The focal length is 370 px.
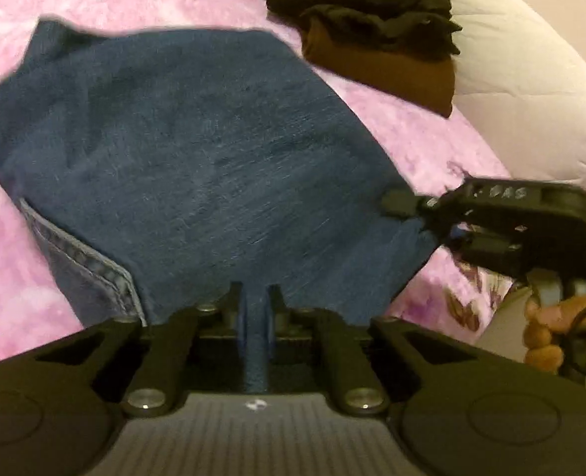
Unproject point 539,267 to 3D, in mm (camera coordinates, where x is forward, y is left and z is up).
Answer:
(209, -165, -24)

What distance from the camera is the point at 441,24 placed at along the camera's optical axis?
0.482 m

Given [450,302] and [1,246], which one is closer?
[1,246]

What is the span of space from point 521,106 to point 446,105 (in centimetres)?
16.0

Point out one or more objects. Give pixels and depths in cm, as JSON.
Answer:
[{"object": "white quilted duvet", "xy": [526, 84], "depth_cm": 51.9}]

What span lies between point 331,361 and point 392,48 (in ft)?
1.721

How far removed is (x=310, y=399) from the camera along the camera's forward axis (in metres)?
0.065

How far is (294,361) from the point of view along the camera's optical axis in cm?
9.9

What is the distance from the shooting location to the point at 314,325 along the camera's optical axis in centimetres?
10.0

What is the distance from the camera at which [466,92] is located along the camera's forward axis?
577 millimetres

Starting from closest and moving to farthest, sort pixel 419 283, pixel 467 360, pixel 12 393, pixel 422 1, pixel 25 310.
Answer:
pixel 12 393, pixel 467 360, pixel 25 310, pixel 419 283, pixel 422 1

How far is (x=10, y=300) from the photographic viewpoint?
166mm

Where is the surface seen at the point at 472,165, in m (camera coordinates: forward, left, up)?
(0.502, -0.271, 0.102)

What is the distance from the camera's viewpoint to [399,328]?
0.302 feet

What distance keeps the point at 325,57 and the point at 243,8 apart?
0.156 metres

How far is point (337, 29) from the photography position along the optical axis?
1.474ft

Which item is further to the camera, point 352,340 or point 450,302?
point 450,302

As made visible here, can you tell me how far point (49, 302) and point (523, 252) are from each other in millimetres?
294
